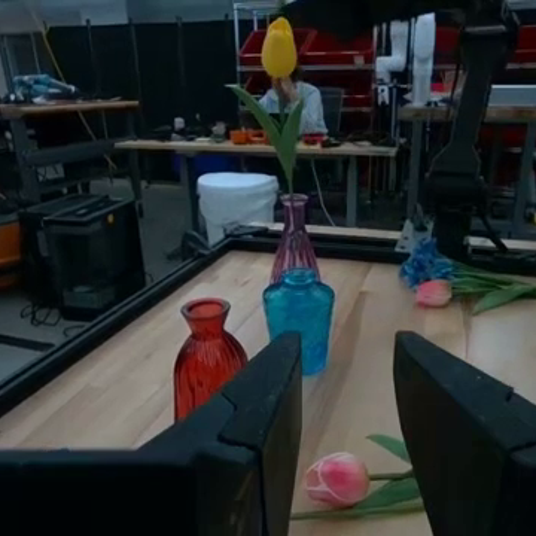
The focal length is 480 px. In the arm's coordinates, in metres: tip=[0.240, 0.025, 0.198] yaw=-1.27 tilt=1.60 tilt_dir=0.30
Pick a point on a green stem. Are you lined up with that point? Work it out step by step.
Green stem: pixel (410, 506)
Where the gripper would land if lowered vertically: below the image
Offset right in the image ≈ 0.065 m
Offset up in the image ≈ 0.167 m
Image right, in the arm's axes = (cos(yaw), sin(yaw)) = (cos(-1.27), sin(-1.27)) = (0.296, -0.955)
Image up, in the arm's axes = (-sin(yaw), cos(yaw)) = (0.955, 0.296)
Move = offset right · image right + offset up · image up = 0.065 · (0.296, -0.955) + 0.167 · (0.955, 0.296) = (0.179, -0.013) m
Goal = tip + move = (0.240, 0.025) + (0.179, -0.013) = (0.419, 0.012) m
Length of the move = √(0.179² + (-0.013)²) = 0.179 m
Lined up (within 0.02 m)? 0.179 ≥ 0.02, so no
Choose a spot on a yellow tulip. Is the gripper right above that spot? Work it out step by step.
Yellow tulip: pixel (280, 57)
Where the gripper would land if lowered vertically: below the image
Offset right in the image ≈ -0.039 m
Offset up in the image ≈ 0.384 m
Image right, in the arm's axes = (cos(yaw), sin(yaw)) = (cos(-1.27), sin(-1.27)) = (0.296, -0.955)
Image up, in the arm's axes = (-sin(yaw), cos(yaw)) = (0.955, 0.296)
Move = offset right · image right + offset up · image up = -0.039 · (0.296, -0.955) + 0.384 · (0.955, 0.296) = (0.355, 0.151) m
Goal = tip + move = (0.240, 0.025) + (0.355, 0.151) = (0.595, 0.176) m
Length of the move = √(0.355² + 0.151²) = 0.386 m
Lined up (within 0.02 m)? 0.386 ≥ 0.02, so no
